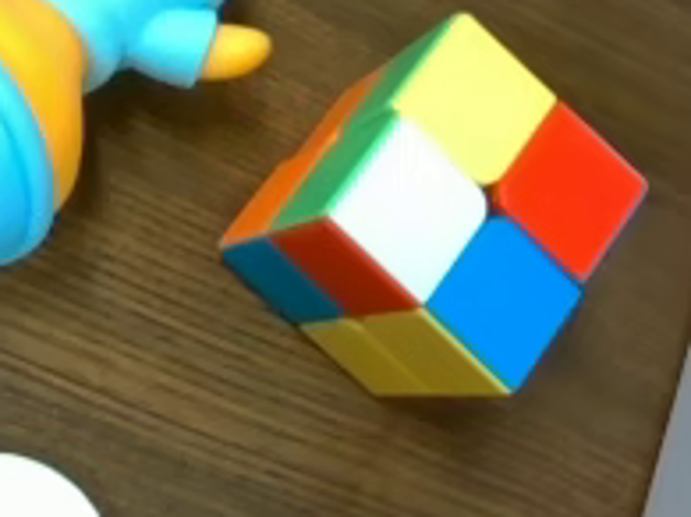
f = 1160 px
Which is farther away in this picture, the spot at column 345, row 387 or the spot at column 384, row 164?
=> The spot at column 345, row 387.
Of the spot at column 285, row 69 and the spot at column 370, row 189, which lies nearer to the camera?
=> The spot at column 370, row 189.
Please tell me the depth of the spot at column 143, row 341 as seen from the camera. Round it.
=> 0.24 meters.
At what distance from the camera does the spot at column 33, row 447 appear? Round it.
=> 0.22 meters.
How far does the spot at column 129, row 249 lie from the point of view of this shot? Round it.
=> 0.24 meters.
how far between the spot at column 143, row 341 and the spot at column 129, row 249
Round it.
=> 0.02 meters.
